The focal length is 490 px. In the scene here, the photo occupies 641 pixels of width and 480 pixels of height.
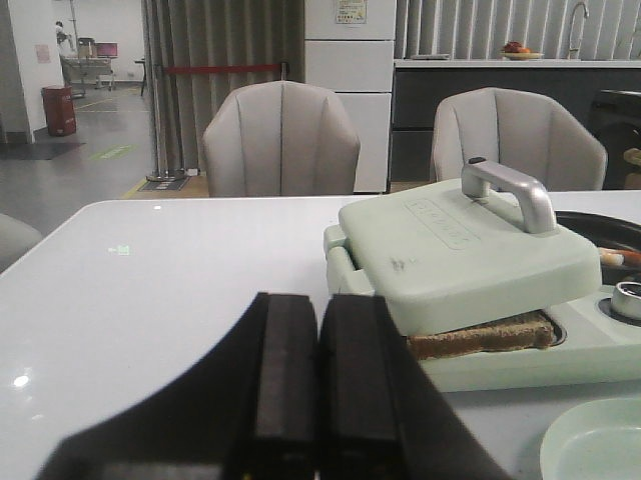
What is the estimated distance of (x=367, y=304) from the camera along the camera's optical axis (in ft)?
0.35

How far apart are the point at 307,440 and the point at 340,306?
0.04 m

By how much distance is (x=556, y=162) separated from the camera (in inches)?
53.97

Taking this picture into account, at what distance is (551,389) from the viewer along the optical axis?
1.336 feet

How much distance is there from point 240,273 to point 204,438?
564 mm

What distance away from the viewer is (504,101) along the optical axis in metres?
1.42

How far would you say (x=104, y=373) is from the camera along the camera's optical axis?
1.409 ft

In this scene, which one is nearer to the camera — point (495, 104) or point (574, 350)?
point (574, 350)

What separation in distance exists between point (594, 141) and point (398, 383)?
144.2 centimetres

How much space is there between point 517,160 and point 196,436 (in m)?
1.47

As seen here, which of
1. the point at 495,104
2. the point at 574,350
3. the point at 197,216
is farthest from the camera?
the point at 495,104

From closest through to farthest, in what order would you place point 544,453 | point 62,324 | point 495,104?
1. point 544,453
2. point 62,324
3. point 495,104

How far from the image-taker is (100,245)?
2.317 ft

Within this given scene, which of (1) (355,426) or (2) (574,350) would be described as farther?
(2) (574,350)

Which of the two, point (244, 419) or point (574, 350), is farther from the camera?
point (574, 350)

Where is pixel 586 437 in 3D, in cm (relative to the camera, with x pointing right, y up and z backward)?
(18.8, -15.6, -35.2)

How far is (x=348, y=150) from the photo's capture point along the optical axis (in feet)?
4.91

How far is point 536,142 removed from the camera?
138.8cm

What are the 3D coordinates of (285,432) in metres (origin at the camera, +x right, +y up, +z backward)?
(-0.005, -0.031, -0.071)

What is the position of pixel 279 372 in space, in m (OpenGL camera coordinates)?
(-0.007, -0.027, -0.085)

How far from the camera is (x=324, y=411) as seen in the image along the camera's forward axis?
0.259ft

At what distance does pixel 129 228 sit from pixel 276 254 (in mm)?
259

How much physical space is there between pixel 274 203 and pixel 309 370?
2.693 feet
